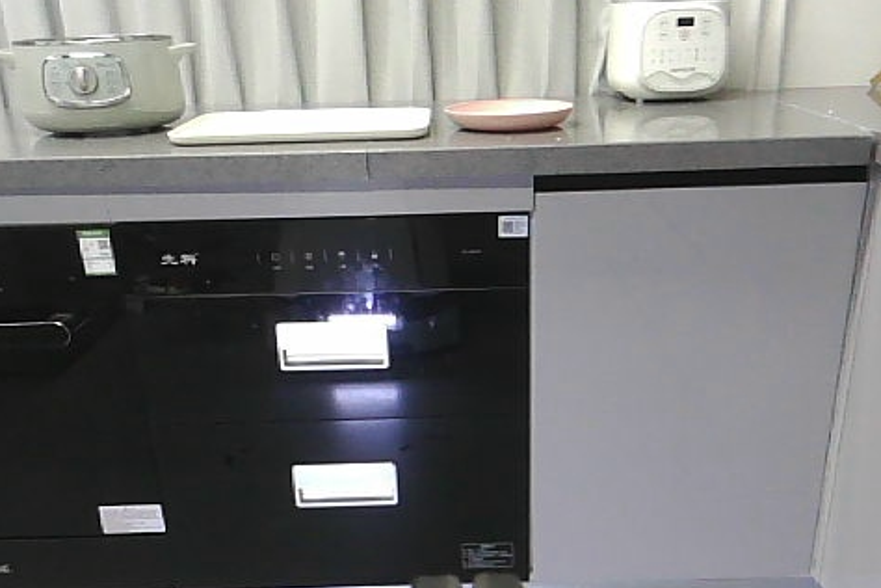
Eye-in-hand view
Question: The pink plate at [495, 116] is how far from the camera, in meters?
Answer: 1.326 m.

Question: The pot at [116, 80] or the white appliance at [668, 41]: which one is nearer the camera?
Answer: The pot.

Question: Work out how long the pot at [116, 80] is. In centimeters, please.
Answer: 25.1 cm.

